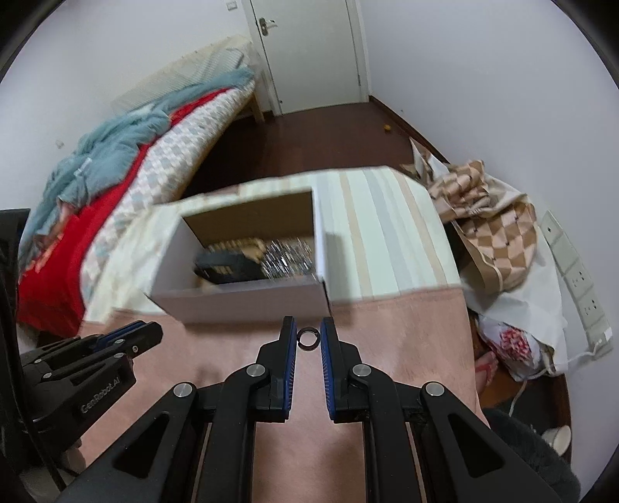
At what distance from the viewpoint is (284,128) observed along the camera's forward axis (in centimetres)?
169.9

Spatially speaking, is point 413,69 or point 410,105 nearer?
point 413,69

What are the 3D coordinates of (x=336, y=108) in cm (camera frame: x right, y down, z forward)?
(25.0, -140.5, 184.7)

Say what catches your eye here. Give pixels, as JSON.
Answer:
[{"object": "door", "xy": [310, 50]}, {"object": "wall socket strip", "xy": [573, 263]}]

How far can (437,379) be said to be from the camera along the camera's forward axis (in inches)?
6.70

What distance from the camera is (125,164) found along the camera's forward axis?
1.713 feet

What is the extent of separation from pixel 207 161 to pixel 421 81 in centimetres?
155.9

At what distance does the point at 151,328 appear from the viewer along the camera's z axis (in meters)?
0.150

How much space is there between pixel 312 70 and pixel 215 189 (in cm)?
144.0

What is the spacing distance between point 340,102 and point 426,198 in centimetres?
215.8

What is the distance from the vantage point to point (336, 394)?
0.065m

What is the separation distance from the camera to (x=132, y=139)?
0.570 metres

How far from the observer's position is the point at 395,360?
19.0 centimetres

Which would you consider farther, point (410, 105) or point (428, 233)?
point (410, 105)

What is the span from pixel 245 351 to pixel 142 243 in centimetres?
30.9

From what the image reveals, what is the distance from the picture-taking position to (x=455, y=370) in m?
0.170

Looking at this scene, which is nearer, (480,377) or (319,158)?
(480,377)

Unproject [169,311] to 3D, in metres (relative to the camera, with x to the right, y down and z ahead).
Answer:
(-0.150, 0.053, 0.223)
